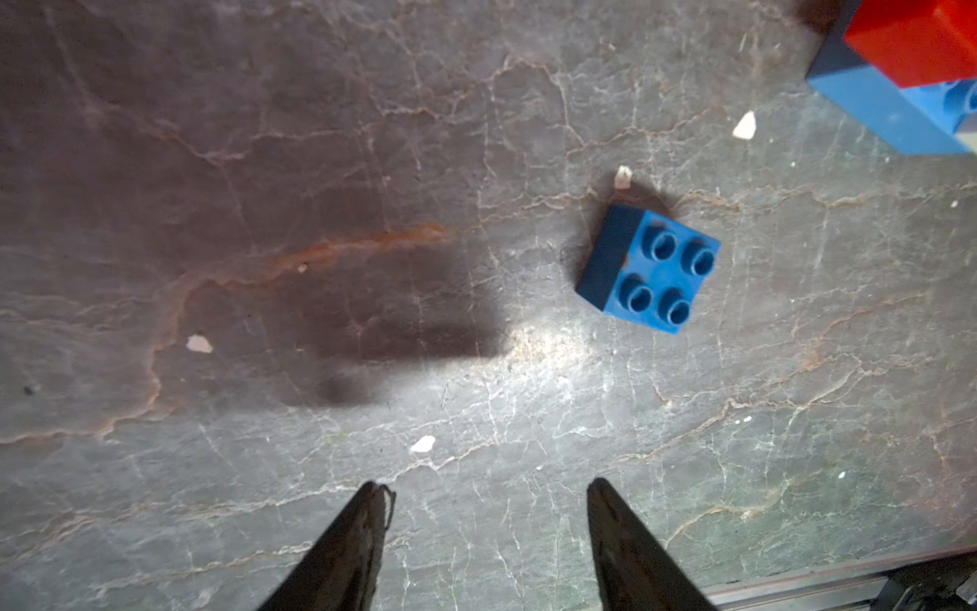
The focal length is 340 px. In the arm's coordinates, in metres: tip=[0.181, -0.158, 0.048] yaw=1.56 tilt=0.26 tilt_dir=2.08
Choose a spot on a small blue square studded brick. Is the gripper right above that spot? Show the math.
Small blue square studded brick: at (653, 270)
Going straight down, the gripper lands at: (462, 410)
Error right in the picture ≈ 0.058 m
Error up in the picture ≈ 0.053 m
Picture right, in the arm's axes = (cos(yaw), sin(yaw)) = (cos(1.56), sin(1.56)) = (0.011, 1.000)
Picture up, in the arm's axes = (-sin(yaw), cos(yaw)) = (-1.000, 0.011)
Move = error right × picture right + error up × picture up = 0.058 × (0.011, 1.000) + 0.053 × (-1.000, 0.011) = (-0.052, 0.059) m
Goal = tip + move = (0.181, -0.158) + (-0.052, 0.059) = (0.129, -0.099) m
Distance to move = √((-0.052)² + 0.059²) = 0.079 m
Lined up (within 0.02 m)? 0.079 ≥ 0.02, so no
